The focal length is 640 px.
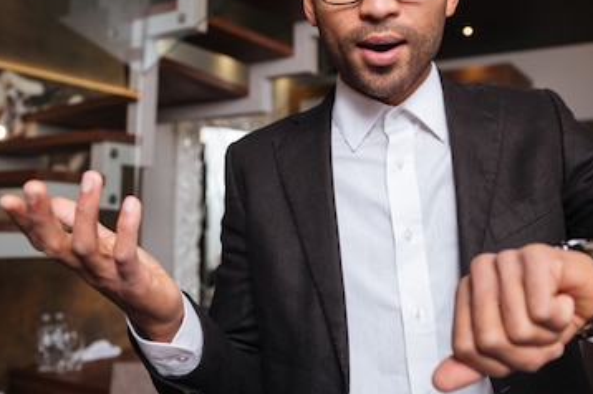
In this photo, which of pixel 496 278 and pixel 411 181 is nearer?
pixel 496 278

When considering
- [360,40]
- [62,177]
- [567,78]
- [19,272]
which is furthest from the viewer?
[19,272]

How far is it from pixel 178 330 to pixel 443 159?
421mm

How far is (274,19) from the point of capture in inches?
116

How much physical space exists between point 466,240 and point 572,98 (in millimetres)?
1019

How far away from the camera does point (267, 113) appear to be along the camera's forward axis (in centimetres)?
311

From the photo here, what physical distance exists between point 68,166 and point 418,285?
2238 mm

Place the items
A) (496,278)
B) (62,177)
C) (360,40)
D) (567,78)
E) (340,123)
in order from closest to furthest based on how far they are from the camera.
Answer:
(496,278) → (360,40) → (340,123) → (567,78) → (62,177)

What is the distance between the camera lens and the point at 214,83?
3062 mm

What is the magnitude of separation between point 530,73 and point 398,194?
0.76 meters

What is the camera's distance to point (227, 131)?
110 inches

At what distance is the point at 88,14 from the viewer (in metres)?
2.82

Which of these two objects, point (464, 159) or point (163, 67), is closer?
point (464, 159)

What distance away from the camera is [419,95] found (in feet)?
2.94

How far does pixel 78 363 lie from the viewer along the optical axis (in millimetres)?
2968

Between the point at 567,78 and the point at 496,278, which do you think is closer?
the point at 496,278

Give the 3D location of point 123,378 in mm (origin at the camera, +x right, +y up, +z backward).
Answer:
(-558, -584, -2152)

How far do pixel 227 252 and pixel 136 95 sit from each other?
6.39ft

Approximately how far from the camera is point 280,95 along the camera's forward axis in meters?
3.11

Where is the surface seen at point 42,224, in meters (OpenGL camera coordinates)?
(-0.23, -0.02, -0.61)

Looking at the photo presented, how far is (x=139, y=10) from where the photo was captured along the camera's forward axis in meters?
2.85

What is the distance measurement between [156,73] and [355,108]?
2.08 metres

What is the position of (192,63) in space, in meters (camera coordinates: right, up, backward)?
(-0.49, 0.64, -3.07)
